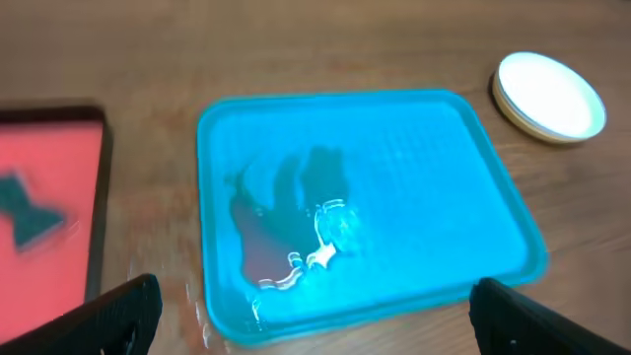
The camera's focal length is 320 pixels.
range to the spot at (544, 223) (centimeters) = 44
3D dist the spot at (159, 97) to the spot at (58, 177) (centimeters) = 16
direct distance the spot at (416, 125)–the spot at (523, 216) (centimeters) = 19
